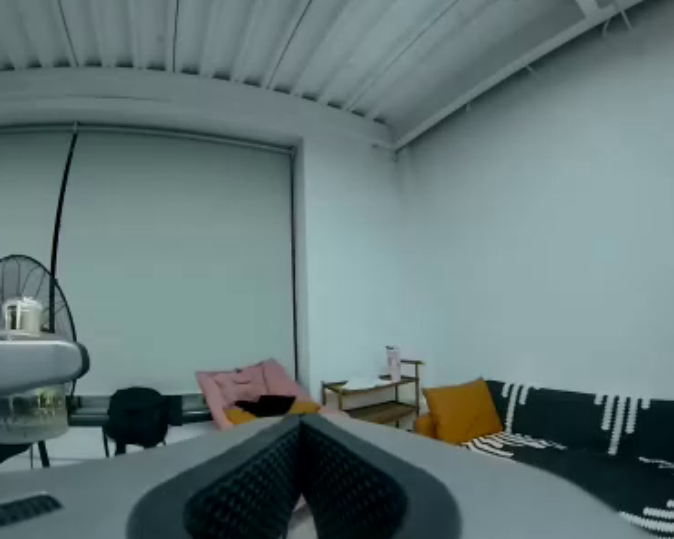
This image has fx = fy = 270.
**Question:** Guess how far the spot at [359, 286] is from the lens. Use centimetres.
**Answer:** Close to 225.3 centimetres.

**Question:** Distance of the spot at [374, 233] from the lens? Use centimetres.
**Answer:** Roughly 243.1 centimetres.

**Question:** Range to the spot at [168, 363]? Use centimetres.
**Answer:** I'd say 163.9 centimetres.

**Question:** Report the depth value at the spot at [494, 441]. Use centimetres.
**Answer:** 138.3 centimetres from the camera.

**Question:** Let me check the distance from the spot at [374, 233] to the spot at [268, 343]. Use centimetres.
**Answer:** That's roughly 129.8 centimetres.

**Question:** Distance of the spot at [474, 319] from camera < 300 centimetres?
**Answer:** Yes

